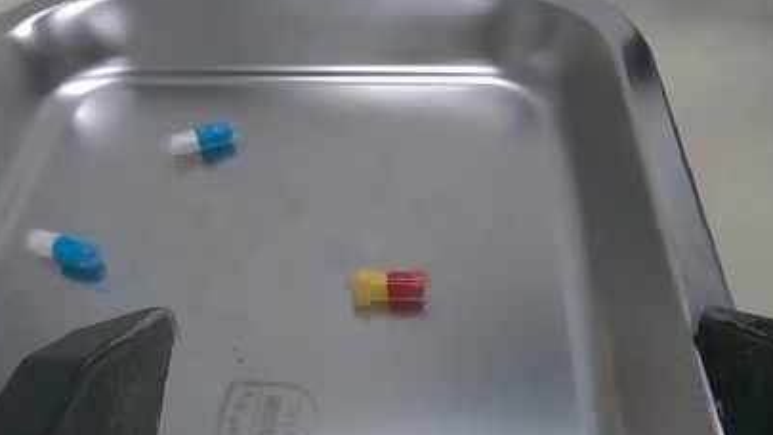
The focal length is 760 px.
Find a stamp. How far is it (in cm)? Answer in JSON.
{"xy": [260, 416], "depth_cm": 17.2}
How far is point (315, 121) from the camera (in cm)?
24.2
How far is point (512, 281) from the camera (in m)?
0.195
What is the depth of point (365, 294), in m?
0.192
